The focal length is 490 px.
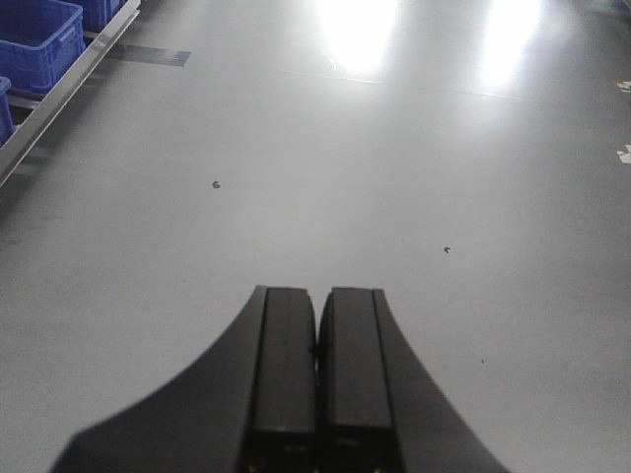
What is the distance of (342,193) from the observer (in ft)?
5.212

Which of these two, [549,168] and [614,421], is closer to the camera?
[614,421]

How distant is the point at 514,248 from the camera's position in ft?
4.752

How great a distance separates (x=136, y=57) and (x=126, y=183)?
2.782 ft

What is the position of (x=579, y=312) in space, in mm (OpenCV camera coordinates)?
(725, 261, 1297)

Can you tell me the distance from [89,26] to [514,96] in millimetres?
1701

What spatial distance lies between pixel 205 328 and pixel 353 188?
2.215 feet

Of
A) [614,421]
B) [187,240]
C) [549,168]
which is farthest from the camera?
[549,168]

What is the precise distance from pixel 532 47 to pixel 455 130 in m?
0.877

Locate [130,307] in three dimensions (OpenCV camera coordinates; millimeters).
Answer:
(-444, 240, 1253)

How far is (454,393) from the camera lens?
1.117 meters

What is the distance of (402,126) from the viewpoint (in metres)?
1.865

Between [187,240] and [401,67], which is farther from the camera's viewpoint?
[401,67]

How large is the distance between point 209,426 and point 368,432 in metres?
0.024

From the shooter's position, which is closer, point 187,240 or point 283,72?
point 187,240

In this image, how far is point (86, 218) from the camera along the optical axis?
1.464m

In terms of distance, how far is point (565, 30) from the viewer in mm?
2525

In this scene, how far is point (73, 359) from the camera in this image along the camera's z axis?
1143mm

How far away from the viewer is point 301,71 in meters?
2.136

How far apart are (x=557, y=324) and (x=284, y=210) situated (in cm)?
81.7

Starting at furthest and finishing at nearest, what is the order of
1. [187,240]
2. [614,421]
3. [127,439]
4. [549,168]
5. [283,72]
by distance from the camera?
[283,72] → [549,168] → [187,240] → [614,421] → [127,439]

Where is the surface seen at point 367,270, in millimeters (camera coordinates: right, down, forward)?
(177, 158, 1369)

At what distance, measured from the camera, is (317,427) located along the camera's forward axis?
7.9 cm
